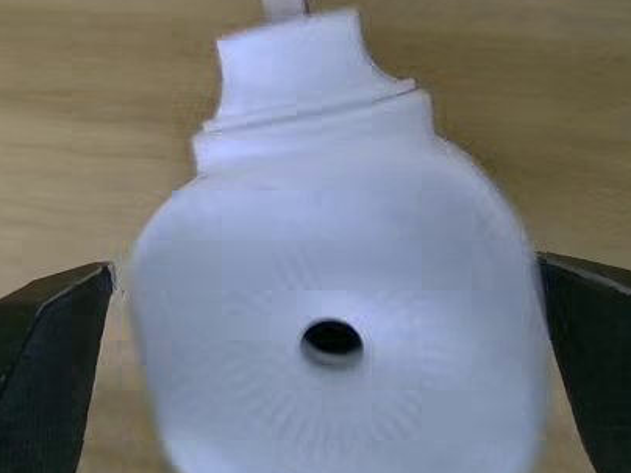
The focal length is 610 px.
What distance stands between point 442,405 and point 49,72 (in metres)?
0.10

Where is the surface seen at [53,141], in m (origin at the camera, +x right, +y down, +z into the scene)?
(-0.054, -0.020, 0.122)

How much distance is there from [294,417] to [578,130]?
0.239ft

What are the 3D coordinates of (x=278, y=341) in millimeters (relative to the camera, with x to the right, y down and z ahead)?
(-5, 15, 86)

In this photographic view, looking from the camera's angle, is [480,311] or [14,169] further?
[14,169]

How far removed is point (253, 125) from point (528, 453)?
0.06 metres

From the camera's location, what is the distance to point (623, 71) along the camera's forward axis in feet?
0.36

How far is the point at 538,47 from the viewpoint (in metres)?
0.11

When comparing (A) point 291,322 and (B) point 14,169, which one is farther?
(B) point 14,169

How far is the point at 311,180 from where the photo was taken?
8.1 cm

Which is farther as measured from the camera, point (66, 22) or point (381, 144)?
point (66, 22)

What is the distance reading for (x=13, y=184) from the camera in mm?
125

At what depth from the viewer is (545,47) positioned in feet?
0.36

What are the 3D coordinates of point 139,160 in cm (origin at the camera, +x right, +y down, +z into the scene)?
(-3.6, -1.6, 12.2)

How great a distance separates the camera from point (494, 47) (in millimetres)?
111

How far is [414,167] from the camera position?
0.08 meters

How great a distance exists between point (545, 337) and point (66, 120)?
96 millimetres

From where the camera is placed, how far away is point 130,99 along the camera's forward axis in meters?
0.12

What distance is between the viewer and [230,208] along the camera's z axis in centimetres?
8.2

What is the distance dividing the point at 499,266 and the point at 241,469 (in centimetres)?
4.8
